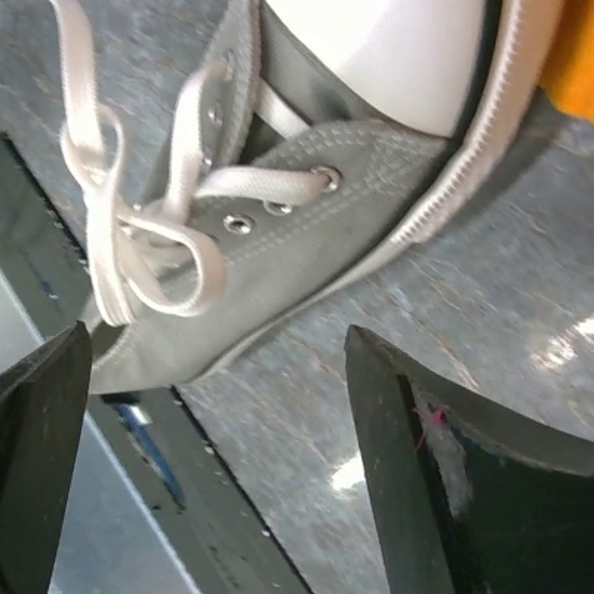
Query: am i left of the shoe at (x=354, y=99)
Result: yes
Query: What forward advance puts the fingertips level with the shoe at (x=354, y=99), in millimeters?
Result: It's 43 millimeters.
